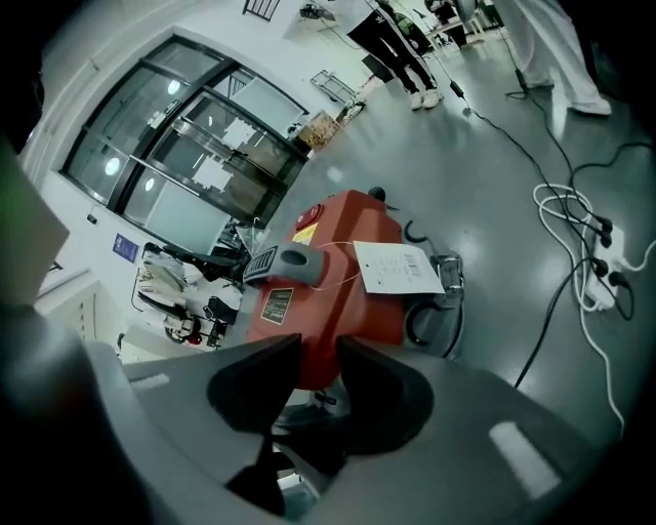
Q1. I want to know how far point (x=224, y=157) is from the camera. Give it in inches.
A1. I'd estimate 78.2 inches.

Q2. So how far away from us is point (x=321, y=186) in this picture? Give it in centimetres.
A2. Maybe 150.8 centimetres.

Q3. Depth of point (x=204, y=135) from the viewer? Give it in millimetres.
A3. The camera is 1691 millimetres from point (x=204, y=135).

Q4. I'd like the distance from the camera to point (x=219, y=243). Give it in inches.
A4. Estimated at 95.6 inches.

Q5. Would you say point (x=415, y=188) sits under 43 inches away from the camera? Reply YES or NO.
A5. YES

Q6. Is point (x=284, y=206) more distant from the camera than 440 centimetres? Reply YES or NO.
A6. NO

